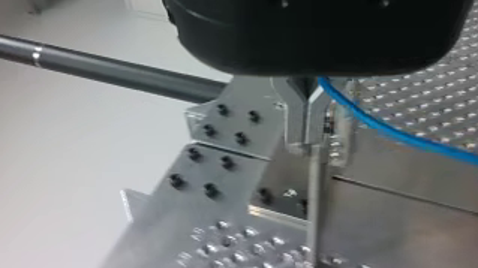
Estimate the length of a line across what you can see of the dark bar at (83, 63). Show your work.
Physical size ≈ 2.8 cm
Endpoints: (81, 77), (86, 54)
Size in the image = √((86 − 81)² + (77 − 54)²) = 24 px
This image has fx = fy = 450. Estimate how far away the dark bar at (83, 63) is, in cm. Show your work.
Depth = focal length × physical size / size in the image = 450 × 2.8 / 24 = 52.5 cm
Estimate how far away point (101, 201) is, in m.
1.208
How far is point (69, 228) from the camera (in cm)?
114.6
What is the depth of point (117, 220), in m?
1.160
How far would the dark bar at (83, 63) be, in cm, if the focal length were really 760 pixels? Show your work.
Depth = focal length × physical size / size in the image = 760 × 2.8 / 24 = 88.7 cm
